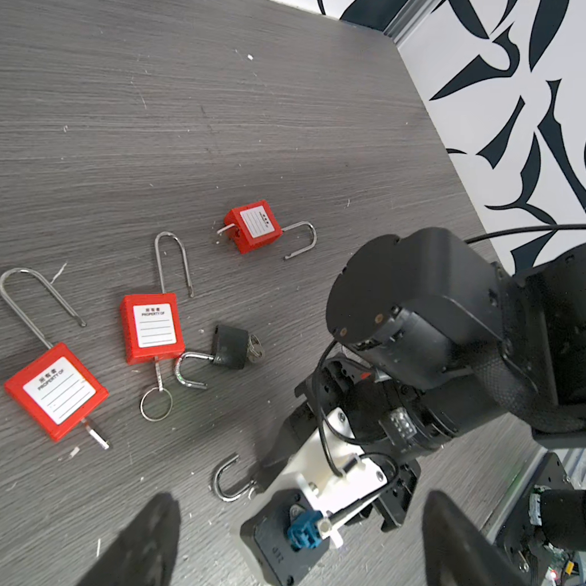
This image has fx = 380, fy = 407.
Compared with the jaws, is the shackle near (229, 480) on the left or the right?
left
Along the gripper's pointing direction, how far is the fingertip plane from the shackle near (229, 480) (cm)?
14.9
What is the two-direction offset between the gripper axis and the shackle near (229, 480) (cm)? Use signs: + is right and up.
(-5.0, -16.8)
